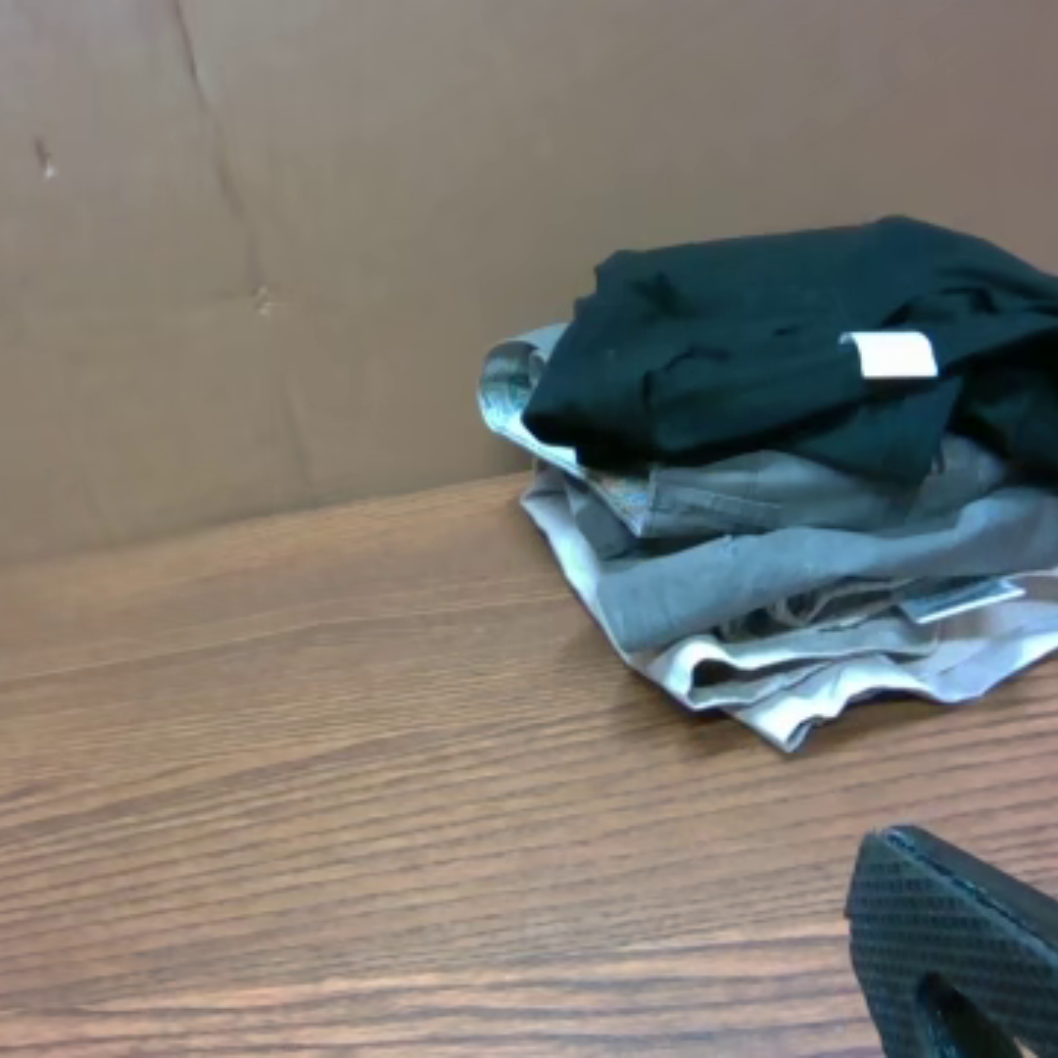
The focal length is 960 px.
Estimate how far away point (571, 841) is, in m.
0.34
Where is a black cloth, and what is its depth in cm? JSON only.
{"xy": [700, 371], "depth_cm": 37.0}
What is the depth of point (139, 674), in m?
0.50
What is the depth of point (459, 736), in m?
0.40
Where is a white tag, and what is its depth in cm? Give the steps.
Position in the image: (897, 351)
Edge pixels: (859, 355), (933, 355)
Size in pixels = 933 − 859 = 74 px
Physical size ≈ 2.6 cm
Distance = focal length × physical size ÷ size in pixels = 960 × 2.6 ÷ 74 = 33.7 cm
